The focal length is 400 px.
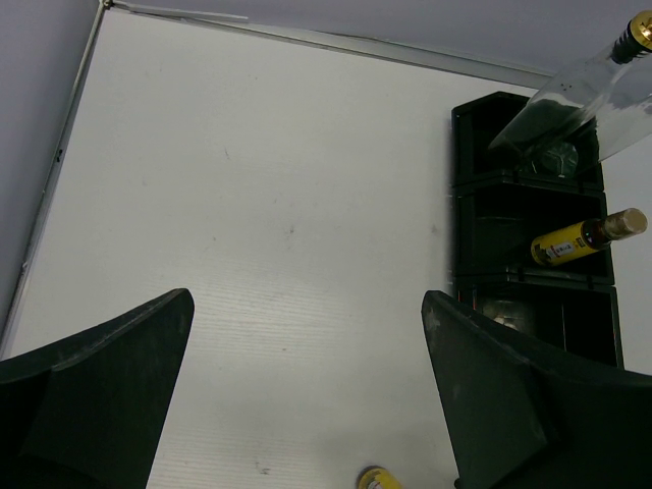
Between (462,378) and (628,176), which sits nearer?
(462,378)

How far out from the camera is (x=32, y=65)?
0.460 meters

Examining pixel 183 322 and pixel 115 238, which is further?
pixel 115 238

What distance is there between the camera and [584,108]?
391 millimetres

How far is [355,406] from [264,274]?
0.188 m

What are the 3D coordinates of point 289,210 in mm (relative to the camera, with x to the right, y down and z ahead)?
(-41, -51, 509)

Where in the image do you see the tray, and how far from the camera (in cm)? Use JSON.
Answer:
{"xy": [469, 204], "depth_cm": 50.0}

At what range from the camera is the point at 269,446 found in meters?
0.434

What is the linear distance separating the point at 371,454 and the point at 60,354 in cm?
43.3

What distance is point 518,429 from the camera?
3.04 inches

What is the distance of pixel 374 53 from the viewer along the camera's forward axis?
1.956 feet

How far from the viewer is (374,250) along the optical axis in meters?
0.511

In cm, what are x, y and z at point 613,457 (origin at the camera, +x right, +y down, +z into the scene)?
(4.2, 3.0, 5.6)

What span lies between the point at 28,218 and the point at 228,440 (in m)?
0.355

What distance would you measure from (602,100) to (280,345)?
0.420m

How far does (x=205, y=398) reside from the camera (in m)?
0.438

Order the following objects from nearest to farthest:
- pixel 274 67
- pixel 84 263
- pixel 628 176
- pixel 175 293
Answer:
pixel 175 293 < pixel 84 263 < pixel 274 67 < pixel 628 176

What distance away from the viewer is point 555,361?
3.11 inches
